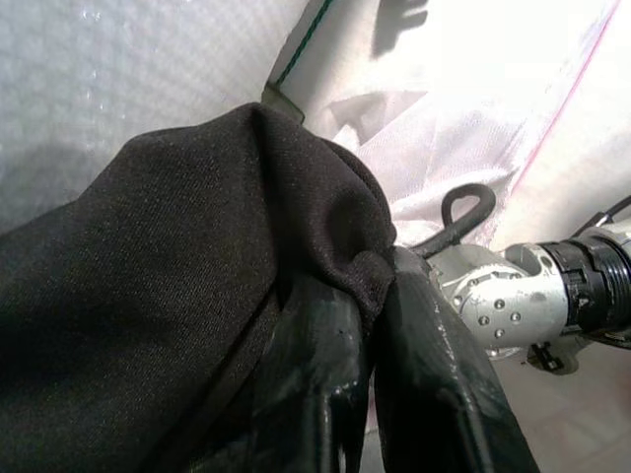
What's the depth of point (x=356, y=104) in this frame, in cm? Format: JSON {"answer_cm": 43.3}
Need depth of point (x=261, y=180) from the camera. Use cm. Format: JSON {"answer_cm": 8.6}
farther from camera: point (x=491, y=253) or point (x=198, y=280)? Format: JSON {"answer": "point (x=491, y=253)"}
